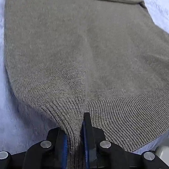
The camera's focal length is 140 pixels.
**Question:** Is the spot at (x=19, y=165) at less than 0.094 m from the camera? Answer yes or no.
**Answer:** Yes

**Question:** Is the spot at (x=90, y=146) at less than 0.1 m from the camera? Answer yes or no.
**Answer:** Yes

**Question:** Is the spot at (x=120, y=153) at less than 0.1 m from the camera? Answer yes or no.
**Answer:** Yes

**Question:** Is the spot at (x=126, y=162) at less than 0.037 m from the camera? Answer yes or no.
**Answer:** No

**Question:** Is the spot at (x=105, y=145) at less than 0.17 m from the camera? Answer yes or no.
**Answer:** Yes

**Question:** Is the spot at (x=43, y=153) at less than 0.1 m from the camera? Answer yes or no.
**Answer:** Yes

